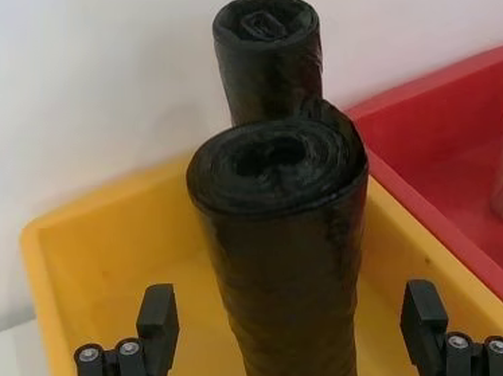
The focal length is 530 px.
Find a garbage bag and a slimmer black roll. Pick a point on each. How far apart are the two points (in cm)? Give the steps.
Garbage bag: at (284, 251), depth ~ 15.2 cm
Slimmer black roll: at (268, 49), depth ~ 20.5 cm
Gap across the image ~ 7.9 cm
Depth gap = 20.5 - 15.2 = 5.3 cm
Distance = sqrt(gap across the image**2 + depth gap**2) = sqrt(7.9**2 + 5.3**2) = 9.5 cm
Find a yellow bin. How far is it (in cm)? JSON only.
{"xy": [101, 265], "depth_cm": 33.8}
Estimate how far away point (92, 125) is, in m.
0.298
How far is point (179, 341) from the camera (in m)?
0.319
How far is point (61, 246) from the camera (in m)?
0.315
